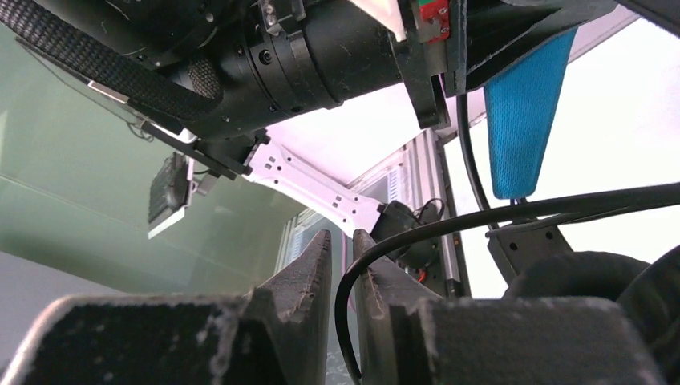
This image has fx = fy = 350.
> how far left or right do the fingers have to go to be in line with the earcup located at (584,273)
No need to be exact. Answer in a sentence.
The side offset from the fingertips to the earcup located at (584,273) works out to 12 cm to the right.
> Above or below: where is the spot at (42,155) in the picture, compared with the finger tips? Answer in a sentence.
The spot at (42,155) appears above the finger tips in the picture.
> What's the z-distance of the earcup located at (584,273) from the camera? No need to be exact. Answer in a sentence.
Along the camera's viewing axis, the earcup located at (584,273) is 17 cm out.
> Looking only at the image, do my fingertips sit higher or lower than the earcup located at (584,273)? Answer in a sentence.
In the image, the fingertips appear higher than the earcup located at (584,273).
